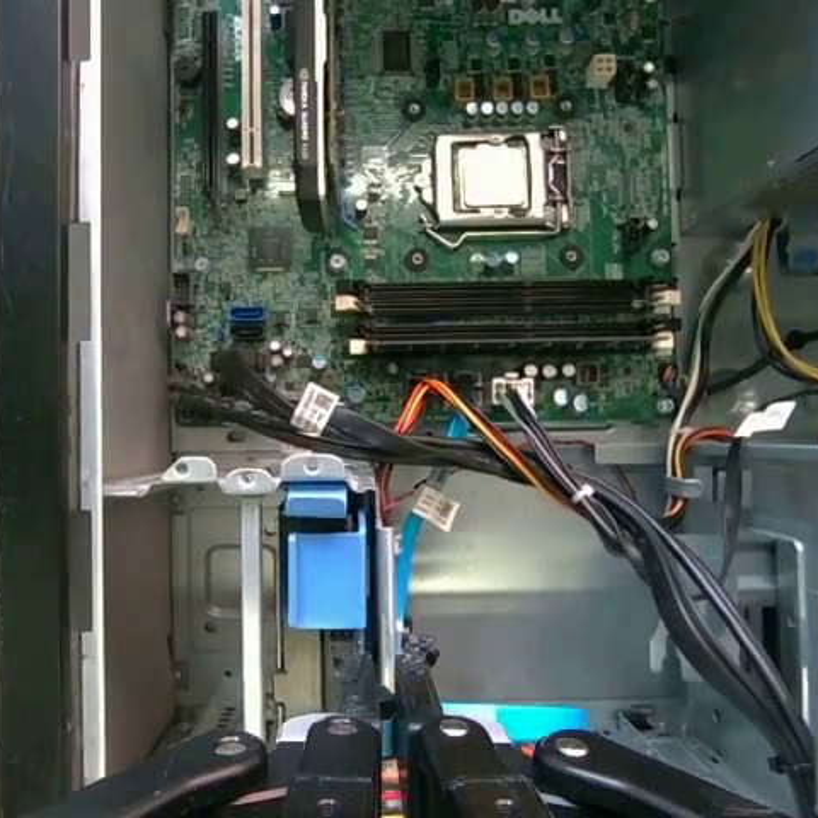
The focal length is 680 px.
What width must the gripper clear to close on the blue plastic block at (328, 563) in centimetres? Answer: 2.1 cm.
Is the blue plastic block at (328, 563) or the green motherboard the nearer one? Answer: The blue plastic block.
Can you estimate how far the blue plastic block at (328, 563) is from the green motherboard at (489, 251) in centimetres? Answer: 20.1 cm.
